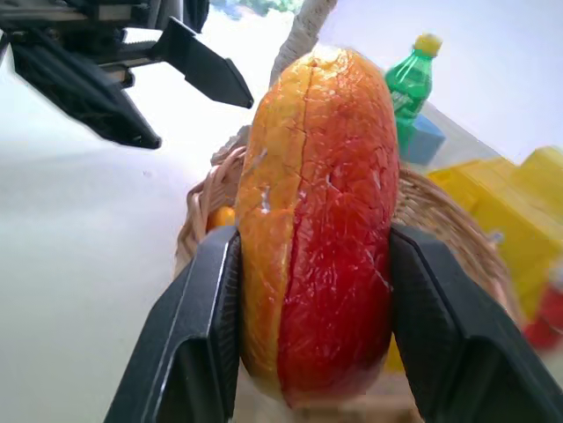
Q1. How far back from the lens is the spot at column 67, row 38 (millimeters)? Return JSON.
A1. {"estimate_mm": 160}

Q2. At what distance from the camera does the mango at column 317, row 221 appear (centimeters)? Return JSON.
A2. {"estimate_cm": 7.4}

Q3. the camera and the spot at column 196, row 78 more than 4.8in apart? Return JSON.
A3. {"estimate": true}

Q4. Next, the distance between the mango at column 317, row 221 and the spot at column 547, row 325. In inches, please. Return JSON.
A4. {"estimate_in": 4.9}

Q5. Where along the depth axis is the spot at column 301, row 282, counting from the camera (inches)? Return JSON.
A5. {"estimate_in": 2.8}

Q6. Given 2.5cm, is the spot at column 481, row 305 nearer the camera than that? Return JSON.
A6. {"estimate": false}

